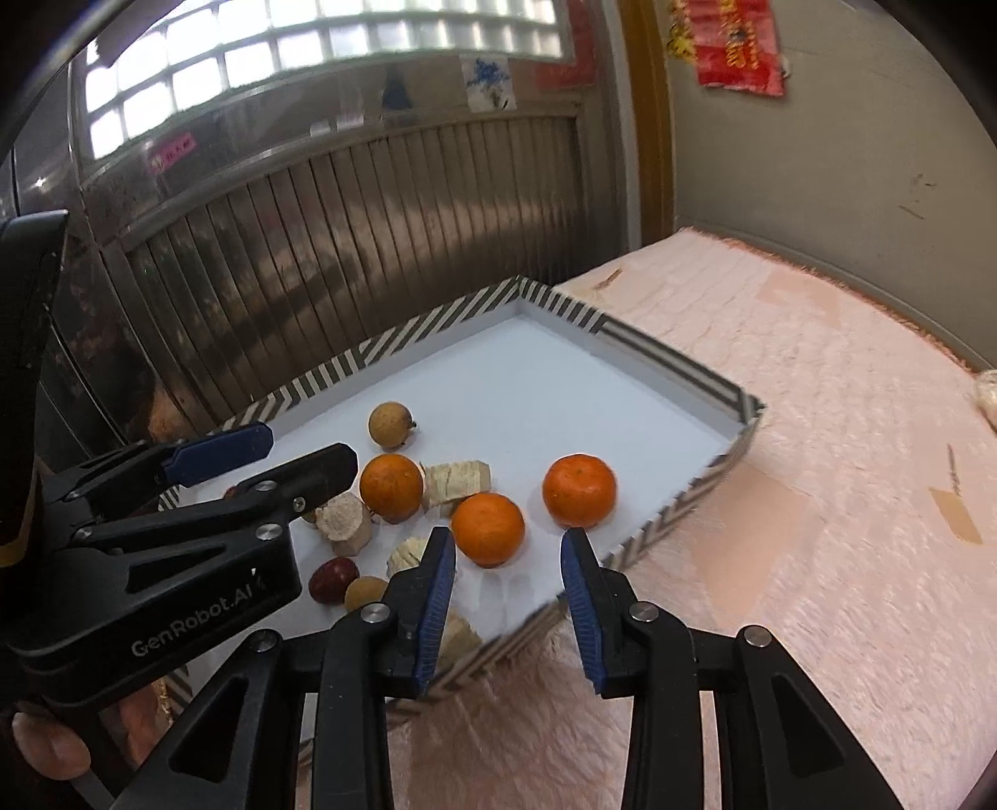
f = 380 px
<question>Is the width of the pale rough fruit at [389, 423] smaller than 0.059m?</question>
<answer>Yes.</answer>
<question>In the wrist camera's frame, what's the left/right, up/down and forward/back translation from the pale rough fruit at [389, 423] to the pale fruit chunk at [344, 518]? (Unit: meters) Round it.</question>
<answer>0.01 left, 0.05 down, 0.04 back</answer>
